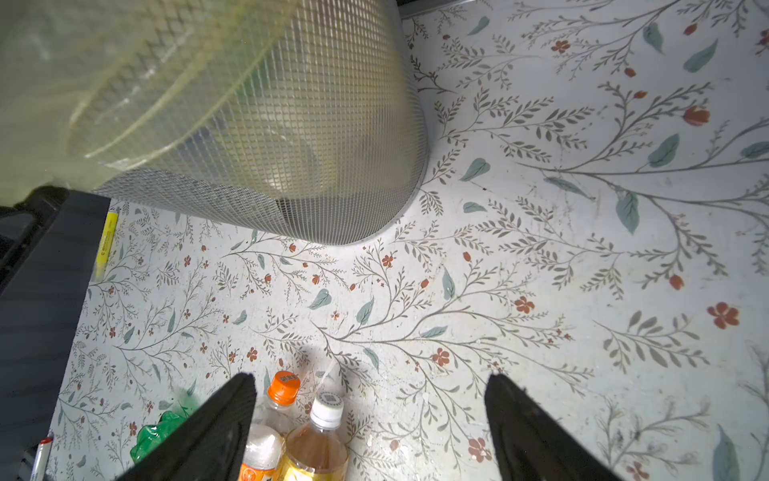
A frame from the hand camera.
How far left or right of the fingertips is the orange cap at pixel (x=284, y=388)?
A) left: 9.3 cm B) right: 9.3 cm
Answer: A
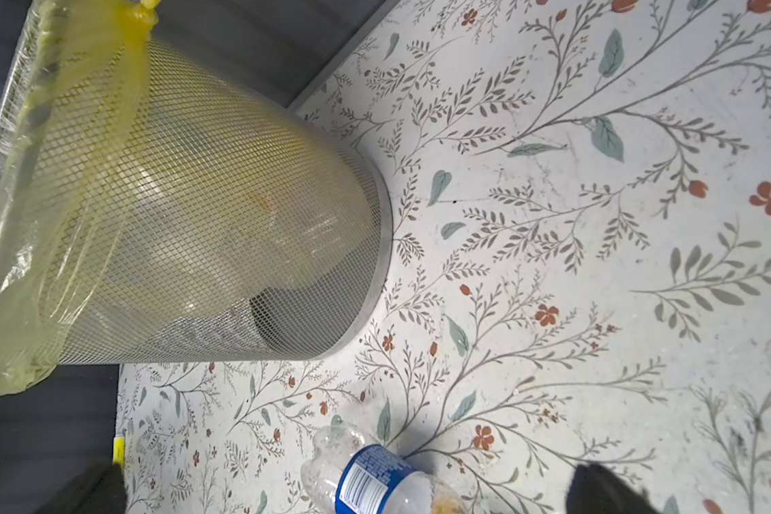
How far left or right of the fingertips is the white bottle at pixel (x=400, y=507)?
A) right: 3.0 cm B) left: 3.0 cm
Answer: A
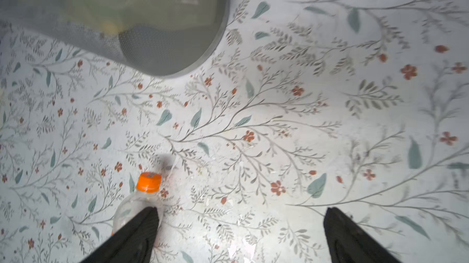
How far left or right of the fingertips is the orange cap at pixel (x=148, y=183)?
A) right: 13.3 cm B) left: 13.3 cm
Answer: B
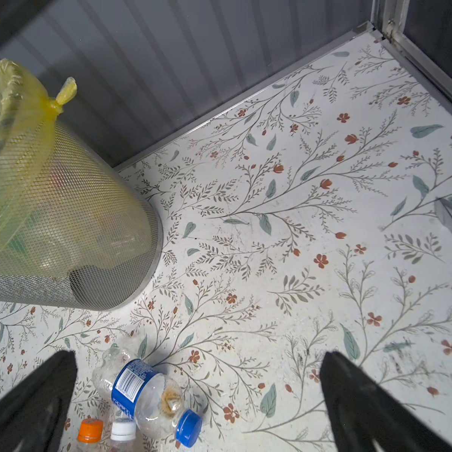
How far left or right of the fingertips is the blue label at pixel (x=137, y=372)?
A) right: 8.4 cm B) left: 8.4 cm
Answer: B
